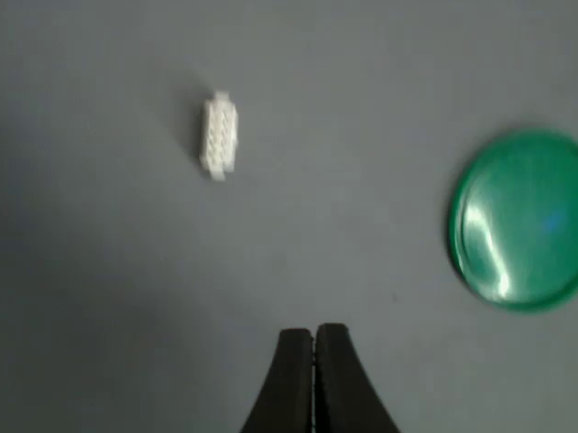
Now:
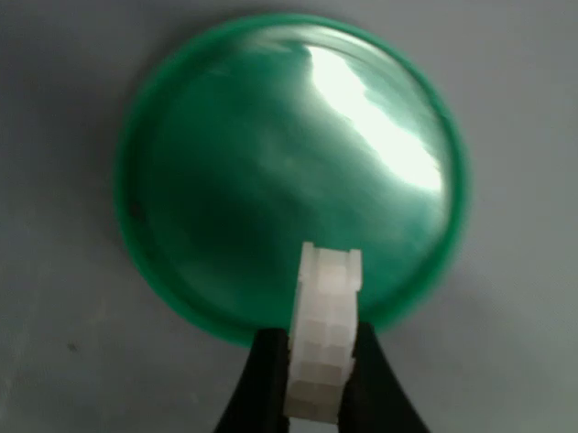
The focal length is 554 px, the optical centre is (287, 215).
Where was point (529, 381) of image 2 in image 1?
out of view
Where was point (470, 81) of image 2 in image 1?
out of view
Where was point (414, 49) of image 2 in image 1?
out of view
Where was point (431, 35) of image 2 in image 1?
out of view
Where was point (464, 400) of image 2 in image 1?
out of view
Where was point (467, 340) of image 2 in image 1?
out of view
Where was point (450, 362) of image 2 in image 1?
out of view
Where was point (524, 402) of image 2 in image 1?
out of view
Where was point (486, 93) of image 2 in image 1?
out of view
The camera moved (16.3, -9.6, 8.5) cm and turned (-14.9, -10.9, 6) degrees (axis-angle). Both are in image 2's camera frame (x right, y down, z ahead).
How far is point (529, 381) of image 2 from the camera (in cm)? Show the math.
Same point in image 1: out of view, so can't triangulate
Depth by eye ~ 17.8 cm
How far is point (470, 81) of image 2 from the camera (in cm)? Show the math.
Same point in image 1: out of view, so can't triangulate
Depth by eye ~ 13.9 cm
